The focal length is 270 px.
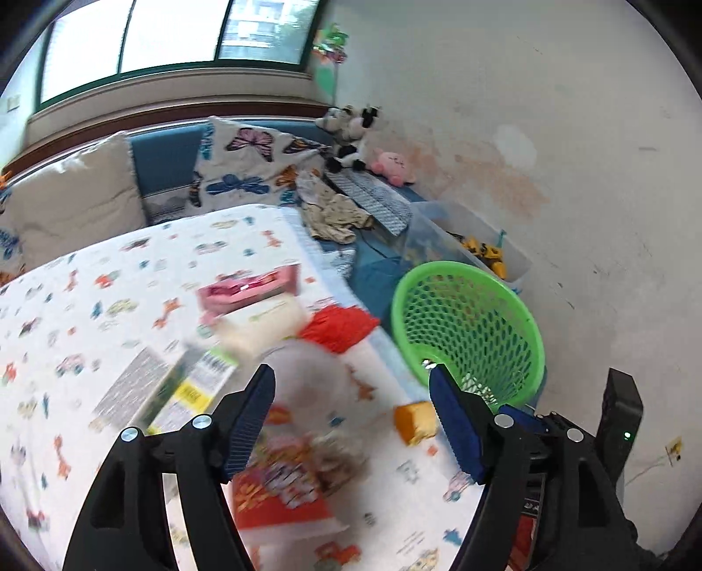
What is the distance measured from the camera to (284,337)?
26.8cm

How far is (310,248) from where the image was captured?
0.452 metres

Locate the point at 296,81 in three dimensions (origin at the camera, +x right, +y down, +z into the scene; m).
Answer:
(-0.375, -1.531, 1.420)

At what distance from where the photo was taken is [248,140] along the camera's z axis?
0.904 meters

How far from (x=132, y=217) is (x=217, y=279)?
78.3 centimetres

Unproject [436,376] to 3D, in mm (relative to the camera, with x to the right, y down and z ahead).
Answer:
(37, 33, 109)

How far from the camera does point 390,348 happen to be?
34.2cm

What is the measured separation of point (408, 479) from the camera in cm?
22.8

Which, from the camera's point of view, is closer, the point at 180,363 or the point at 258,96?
the point at 180,363

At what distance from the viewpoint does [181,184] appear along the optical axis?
35.14 inches

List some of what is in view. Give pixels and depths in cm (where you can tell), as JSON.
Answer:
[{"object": "flat printed box", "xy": [176, 391], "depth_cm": 18.3}, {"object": "white packet", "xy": [263, 323], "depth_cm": 25.4}, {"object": "pink box", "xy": [250, 290], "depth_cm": 28.3}, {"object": "red carton", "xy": [281, 488], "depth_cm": 14.3}, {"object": "red mesh net", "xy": [338, 327]}]

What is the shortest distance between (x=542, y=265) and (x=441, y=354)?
0.580m

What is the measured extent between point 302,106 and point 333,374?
62.69 inches

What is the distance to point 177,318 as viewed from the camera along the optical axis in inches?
11.38

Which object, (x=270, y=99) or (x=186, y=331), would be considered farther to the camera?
(x=270, y=99)

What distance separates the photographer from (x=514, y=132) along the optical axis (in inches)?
27.73

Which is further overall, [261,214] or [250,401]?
[261,214]

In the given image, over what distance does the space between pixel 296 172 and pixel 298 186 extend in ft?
0.308
